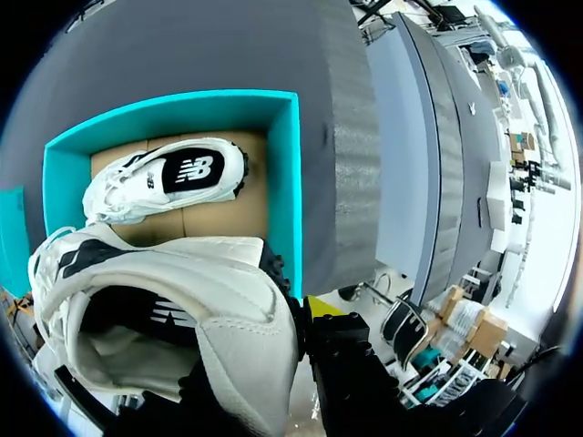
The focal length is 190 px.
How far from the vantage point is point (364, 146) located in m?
0.367

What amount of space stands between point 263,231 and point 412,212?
588 mm

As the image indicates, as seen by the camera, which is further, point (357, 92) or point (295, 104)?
point (357, 92)

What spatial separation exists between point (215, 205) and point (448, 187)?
0.728m

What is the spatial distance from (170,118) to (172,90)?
0.421 feet

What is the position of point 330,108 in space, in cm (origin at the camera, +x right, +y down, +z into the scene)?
(8.0, -22.5, 32.5)

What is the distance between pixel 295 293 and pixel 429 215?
0.591 metres

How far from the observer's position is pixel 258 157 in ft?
0.991

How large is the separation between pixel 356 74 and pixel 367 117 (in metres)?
0.117

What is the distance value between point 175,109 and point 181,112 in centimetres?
1.3

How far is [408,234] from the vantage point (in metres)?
0.647

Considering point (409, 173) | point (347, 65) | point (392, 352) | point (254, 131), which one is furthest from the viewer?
point (392, 352)

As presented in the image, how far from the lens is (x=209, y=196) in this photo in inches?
8.25

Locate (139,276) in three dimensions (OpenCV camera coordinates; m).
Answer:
(-0.065, 0.023, 0.063)

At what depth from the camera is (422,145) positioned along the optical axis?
52.6 centimetres

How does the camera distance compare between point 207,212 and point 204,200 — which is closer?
point 204,200

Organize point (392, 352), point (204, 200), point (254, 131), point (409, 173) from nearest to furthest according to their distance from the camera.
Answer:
point (204, 200) → point (254, 131) → point (409, 173) → point (392, 352)

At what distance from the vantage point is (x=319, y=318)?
8.9cm

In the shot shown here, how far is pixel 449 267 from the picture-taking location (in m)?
0.613

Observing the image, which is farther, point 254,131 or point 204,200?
point 254,131

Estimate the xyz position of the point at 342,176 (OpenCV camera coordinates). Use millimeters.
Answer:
(103, -93, 362)

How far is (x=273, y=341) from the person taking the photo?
67mm

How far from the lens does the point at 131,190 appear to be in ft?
0.558
